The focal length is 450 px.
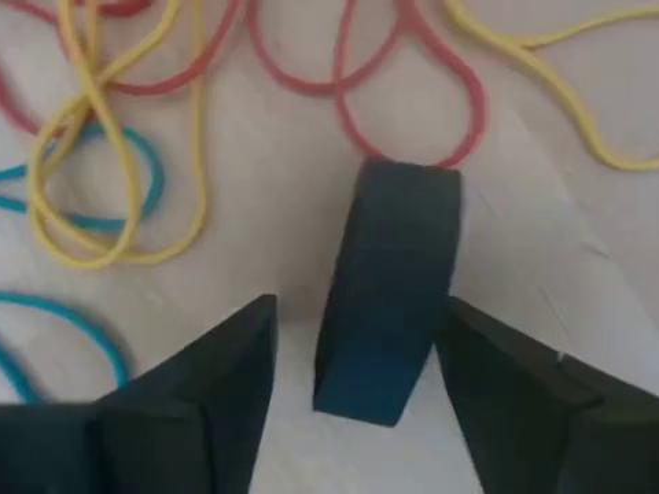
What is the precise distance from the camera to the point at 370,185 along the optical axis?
0.09 metres

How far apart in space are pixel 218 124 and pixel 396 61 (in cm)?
4.3

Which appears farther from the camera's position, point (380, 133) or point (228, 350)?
point (380, 133)

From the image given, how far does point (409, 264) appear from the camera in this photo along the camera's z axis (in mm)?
87

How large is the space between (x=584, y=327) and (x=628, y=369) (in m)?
0.02

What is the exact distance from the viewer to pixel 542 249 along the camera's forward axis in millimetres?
107

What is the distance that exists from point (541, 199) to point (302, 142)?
57 mm

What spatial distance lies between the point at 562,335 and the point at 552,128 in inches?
1.94

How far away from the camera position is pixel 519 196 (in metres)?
0.10

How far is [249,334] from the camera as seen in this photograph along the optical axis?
0.08m

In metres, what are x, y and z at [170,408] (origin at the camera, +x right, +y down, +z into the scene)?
(-0.020, 0.020, 0.056)

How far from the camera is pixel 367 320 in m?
0.09

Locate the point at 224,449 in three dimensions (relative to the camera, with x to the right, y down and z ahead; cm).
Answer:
(-1.5, 2.9, 6.4)

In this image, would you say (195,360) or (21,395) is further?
(21,395)

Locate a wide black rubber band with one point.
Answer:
[385, 287]

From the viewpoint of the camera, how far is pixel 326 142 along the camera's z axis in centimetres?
10.4

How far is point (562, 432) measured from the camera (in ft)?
0.20

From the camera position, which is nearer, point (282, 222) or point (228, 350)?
point (228, 350)
